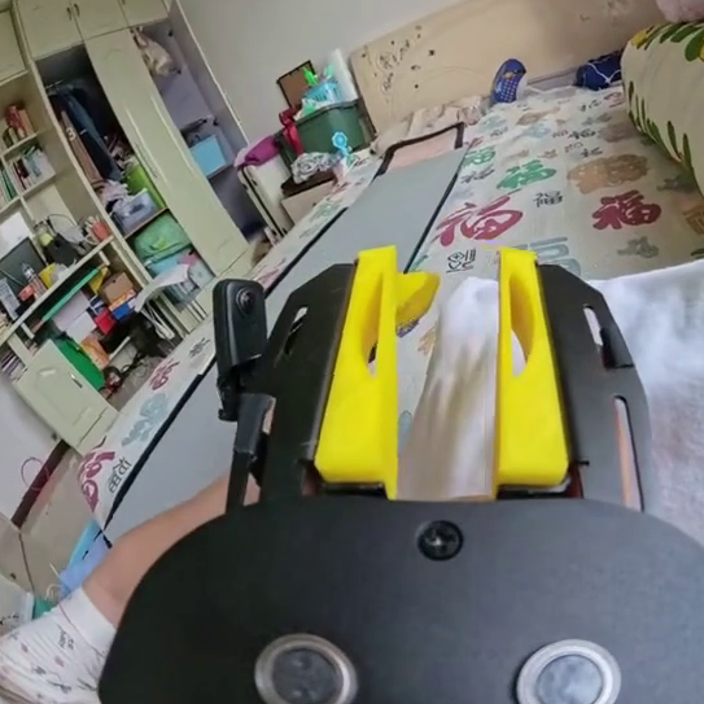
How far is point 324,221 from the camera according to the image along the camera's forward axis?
1.99m

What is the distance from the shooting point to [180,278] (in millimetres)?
2982

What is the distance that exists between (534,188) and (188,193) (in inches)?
145.45

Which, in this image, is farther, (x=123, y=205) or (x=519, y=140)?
(x=123, y=205)

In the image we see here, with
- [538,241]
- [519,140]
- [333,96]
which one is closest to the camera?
[538,241]

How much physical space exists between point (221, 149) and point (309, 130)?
1.67 meters

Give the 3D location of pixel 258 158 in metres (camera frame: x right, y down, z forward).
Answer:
(-0.987, -1.789, 3.203)

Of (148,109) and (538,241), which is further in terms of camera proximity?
(148,109)

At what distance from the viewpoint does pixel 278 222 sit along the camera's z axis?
12.029 ft

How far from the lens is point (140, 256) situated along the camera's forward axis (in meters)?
3.41

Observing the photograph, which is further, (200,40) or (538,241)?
(200,40)

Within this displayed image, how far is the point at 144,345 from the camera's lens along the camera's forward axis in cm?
374.0

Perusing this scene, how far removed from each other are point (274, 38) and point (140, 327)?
120.68 inches

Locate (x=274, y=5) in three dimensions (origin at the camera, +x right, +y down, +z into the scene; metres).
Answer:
(-0.953, -3.045, 2.382)

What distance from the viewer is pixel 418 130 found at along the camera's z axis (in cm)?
234.2

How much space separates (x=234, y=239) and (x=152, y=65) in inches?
88.35

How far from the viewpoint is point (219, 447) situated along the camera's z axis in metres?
0.96

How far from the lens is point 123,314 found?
332.1 cm

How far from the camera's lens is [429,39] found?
214.9cm

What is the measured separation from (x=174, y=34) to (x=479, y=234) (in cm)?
442.4

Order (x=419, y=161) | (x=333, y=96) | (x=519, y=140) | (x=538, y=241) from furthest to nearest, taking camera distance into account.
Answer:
(x=333, y=96) → (x=419, y=161) → (x=519, y=140) → (x=538, y=241)

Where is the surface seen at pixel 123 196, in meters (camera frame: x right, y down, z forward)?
(-2.415, -1.385, 3.209)

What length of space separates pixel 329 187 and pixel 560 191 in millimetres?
2167
